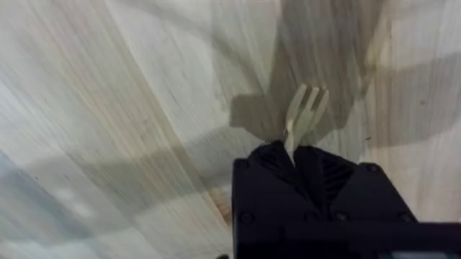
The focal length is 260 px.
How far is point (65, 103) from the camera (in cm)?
18.3
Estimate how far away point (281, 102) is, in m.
0.18
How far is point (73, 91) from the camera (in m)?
0.18
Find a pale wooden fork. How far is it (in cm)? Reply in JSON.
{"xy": [306, 113], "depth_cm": 18.0}
